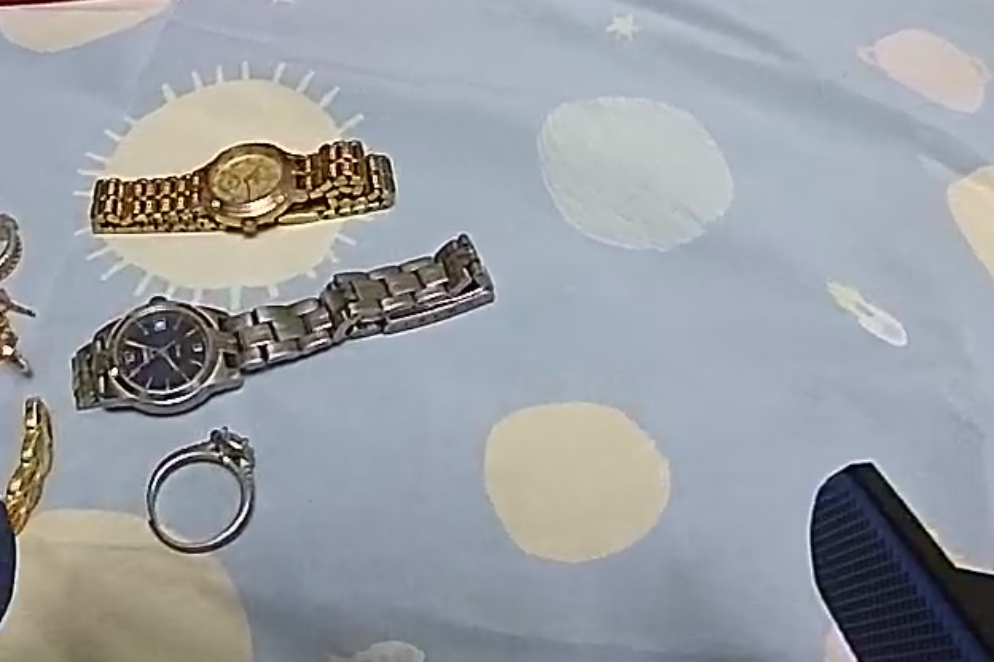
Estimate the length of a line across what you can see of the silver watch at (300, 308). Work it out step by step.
Physical size ~ 8.7 cm
Endpoints: (74, 388), (473, 247)
Apparent size = sqrt((473 - 74)**2 + (388 - 247)**2) = 423 px
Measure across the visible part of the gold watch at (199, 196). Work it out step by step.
Physical size ~ 6.9 cm
Endpoints: (91, 216), (391, 162)
Apparent size = sqrt((391 - 91)**2 + (216 - 162)**2) = 305 px
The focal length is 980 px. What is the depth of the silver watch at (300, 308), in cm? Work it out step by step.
Distance = focal length * physical size / apparent size = 980 * 8.7 / 423 = 20.2 cm
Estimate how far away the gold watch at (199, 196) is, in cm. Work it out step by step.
Distance = focal length * physical size / apparent size = 980 * 6.9 / 305 = 22.2 cm
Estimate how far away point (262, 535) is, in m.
0.167
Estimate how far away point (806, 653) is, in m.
0.148
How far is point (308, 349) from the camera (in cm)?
19.2
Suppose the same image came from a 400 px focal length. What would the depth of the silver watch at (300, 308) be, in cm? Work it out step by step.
Distance = focal length * physical size / apparent size = 400 * 8.7 / 423 = 8.2 cm
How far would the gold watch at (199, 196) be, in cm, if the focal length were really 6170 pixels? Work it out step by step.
Distance = focal length * physical size / apparent size = 6170 * 6.9 / 305 = 139.6 cm
